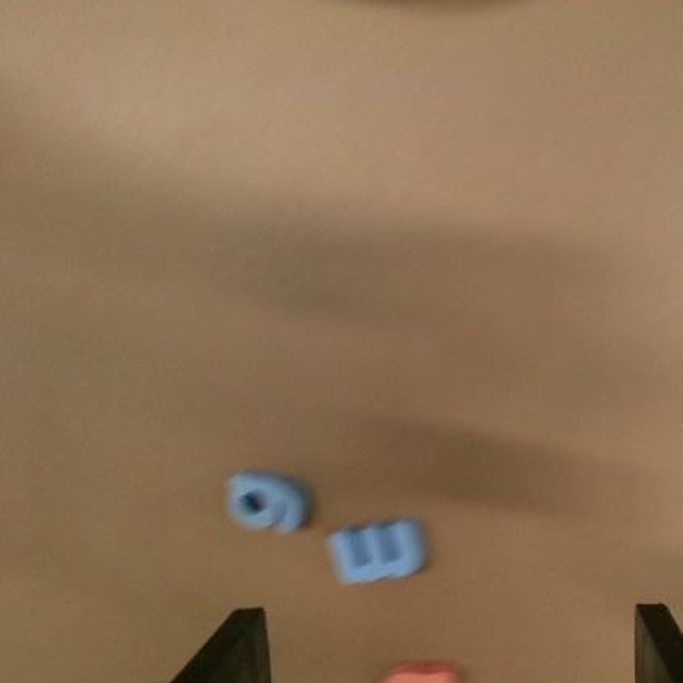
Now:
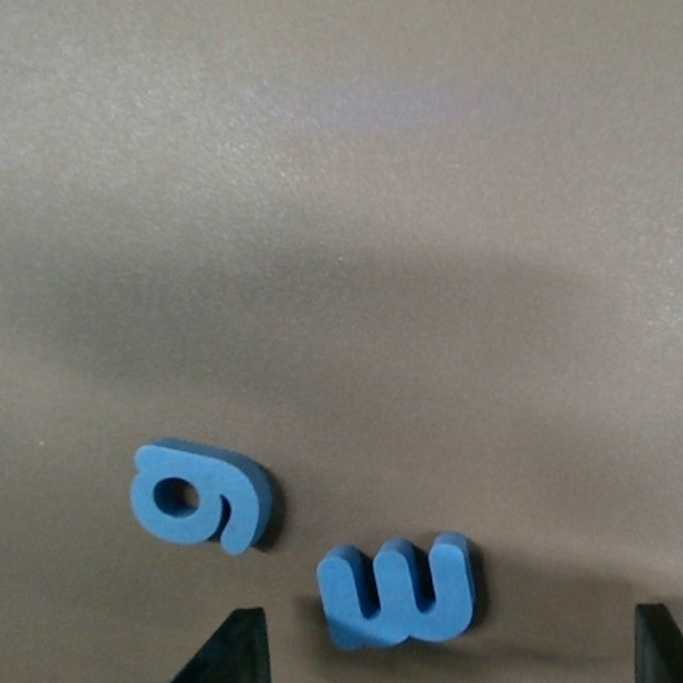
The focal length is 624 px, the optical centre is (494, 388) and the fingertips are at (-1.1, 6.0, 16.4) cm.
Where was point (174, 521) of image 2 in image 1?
[252, 516]
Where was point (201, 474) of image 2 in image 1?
[267, 489]
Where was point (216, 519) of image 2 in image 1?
[275, 514]
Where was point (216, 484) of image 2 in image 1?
[275, 494]
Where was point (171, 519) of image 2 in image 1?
[251, 515]
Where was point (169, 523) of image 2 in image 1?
[250, 517]
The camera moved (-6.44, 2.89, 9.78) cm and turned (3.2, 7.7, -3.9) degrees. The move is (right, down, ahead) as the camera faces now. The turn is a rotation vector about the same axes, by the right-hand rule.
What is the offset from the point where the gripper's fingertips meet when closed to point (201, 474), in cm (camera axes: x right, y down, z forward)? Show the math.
In image 1: (267, 489)
Lens distortion: small
Corrected for the turn = (267, 489) rotated by (-3.2, -7.7, 3.9) degrees = (155, 513)
Shift in x = 155 − 201 = -46 px
Pixels from centre = 155 − 494 = -339 px
Depth = (focal length × move right − pixels from centre × move ahead) ÷ shift = (624 × (-6.44) − (-339) × 9.78) ÷ (-46) = (-4018.56 − (-3315.42)) ÷ (-46) = -703.14 ÷ (-46) = 15.3 cm
Right of the camera = (x − centre x) × depth ÷ focal length = (201 − 494) × 15.3 ÷ 624 = -7.2 cm
Down from the camera = (y − centre y) × depth ÷ focal length = (474 − 388) × 15.3 ÷ 624 = 2.1 cm
From the fingertips = (right, down, depth) − fingertips = (-7.2, 2.1, 15.3) − (-1.1, 6.0, 16.4) = (-6.1, -3.9, -1.1) cm
Between the fingers? no
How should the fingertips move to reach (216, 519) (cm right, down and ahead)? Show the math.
In image 1: (275, 514)
Lens distortion: small
Corrected for the turn = (275, 514) rotated by (-3.2, -7.7, 3.9) degrees = (162, 540)
Shift in x = 162 − 216 = -54 px
Pixels from centre = 162 − 494 = -332 px
Depth = (focal length × move right − pixels from centre × move ahead) ÷ shift = (624 × (-6.44) − (-332) × 9.78) ÷ (-54) = (-4018.56 − (-3246.96)) ÷ (-54) = -771.6 ÷ (-54) = 14.3 cm
Right of the camera = (x − centre x) × depth ÷ focal length = (216 − 494) × 14.3 ÷ 624 = -6.4 cm
Down from the camera = (y − centre y) × depth ÷ focal length = (519 − 388) × 14.3 ÷ 624 = 3.0 cm
From the fingertips = (right, down, depth) − fingertips = (-6.4, 3.0, 14.3) − (-1.1, 6.0, 16.4) = (-5.3, -3.0, -2.1) cm
Between the fingers? no
